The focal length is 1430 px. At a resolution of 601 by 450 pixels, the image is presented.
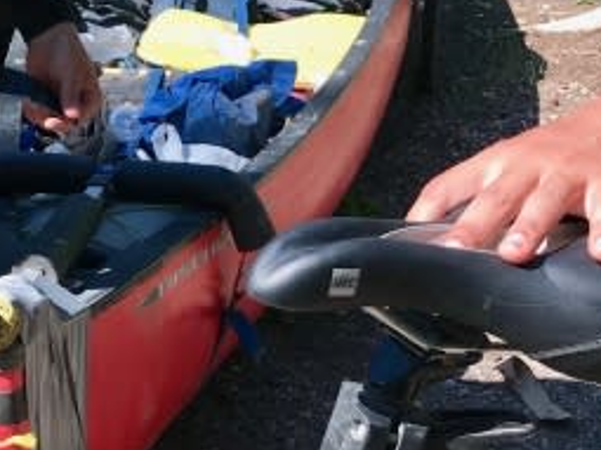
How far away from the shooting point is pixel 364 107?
4.60 meters

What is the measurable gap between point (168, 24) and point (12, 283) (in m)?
2.56

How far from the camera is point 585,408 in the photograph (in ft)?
13.4

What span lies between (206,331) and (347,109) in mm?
1086

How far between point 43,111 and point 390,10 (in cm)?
209

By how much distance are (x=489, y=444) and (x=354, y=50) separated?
304cm

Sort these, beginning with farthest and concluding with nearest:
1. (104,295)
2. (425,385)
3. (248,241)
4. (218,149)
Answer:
(218,149), (248,241), (104,295), (425,385)

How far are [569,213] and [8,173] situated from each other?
2045mm

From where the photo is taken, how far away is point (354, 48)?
4.42 m

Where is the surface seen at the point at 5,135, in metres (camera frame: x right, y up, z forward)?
(-0.75, 0.23, 3.58)

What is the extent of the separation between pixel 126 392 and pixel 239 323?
546 mm

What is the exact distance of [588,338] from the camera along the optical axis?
1.22 meters

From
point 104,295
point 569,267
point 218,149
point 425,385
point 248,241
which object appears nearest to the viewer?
point 569,267

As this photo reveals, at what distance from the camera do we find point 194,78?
420cm

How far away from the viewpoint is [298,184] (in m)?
3.91

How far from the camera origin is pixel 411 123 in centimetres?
601

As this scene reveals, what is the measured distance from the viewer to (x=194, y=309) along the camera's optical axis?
10.8 feet

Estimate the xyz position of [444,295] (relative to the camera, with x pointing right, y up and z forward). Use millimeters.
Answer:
(120, -59, 1226)

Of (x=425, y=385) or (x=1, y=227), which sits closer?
(x=425, y=385)

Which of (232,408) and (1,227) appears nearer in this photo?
(1,227)

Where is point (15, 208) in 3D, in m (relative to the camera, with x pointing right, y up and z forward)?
(-0.61, 0.03, 3.03)

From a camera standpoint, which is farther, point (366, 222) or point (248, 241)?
point (248, 241)

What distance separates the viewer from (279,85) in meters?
4.28
